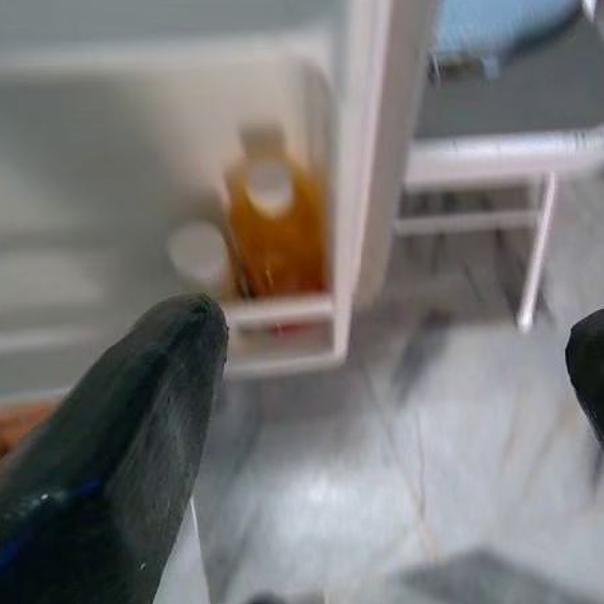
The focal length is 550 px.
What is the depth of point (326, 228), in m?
0.332
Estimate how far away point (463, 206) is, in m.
0.905
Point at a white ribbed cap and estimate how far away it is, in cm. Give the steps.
Position in the image: (270, 177)
Endpoints: (269, 160), (269, 215)
Size in the image = 215 - 160 = 55 px
True size ≈ 3.3 cm
Distance from the camera = focal length · true size / size in the image = 550 · 3.3 / 55 = 33.0 cm
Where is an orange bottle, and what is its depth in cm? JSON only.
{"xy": [275, 214], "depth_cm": 34.0}
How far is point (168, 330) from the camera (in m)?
0.078
